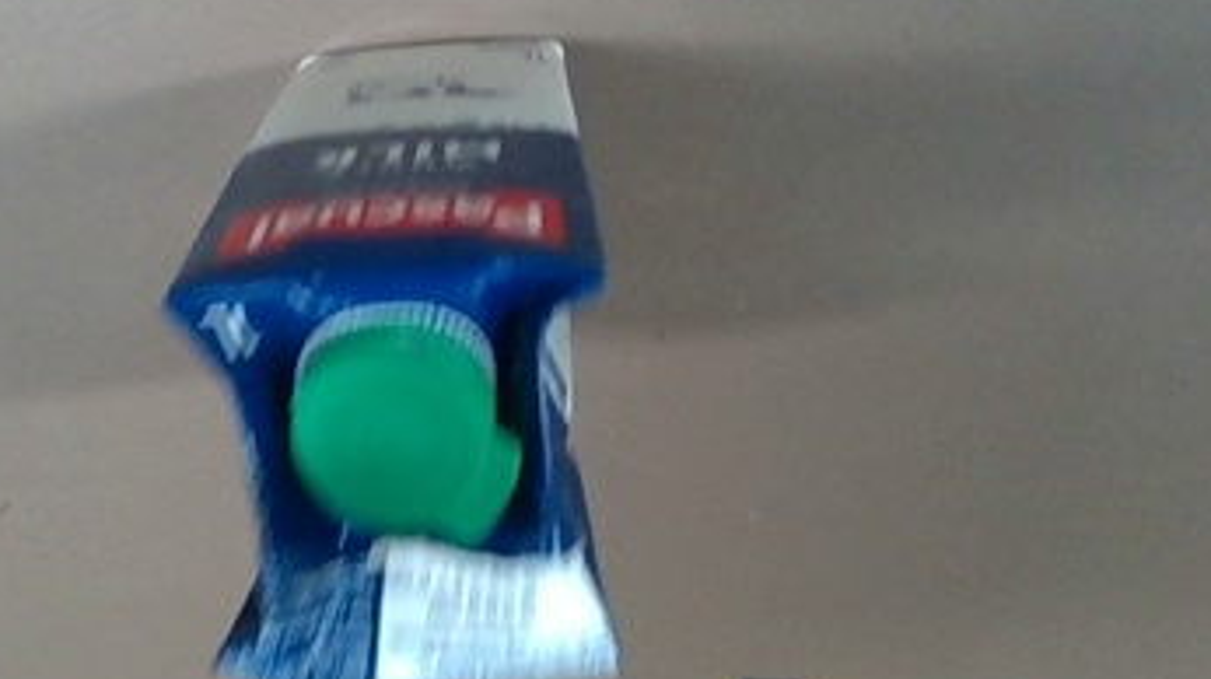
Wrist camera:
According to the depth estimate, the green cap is 19.9 centimetres from the camera.
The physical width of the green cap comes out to 3.0 centimetres.
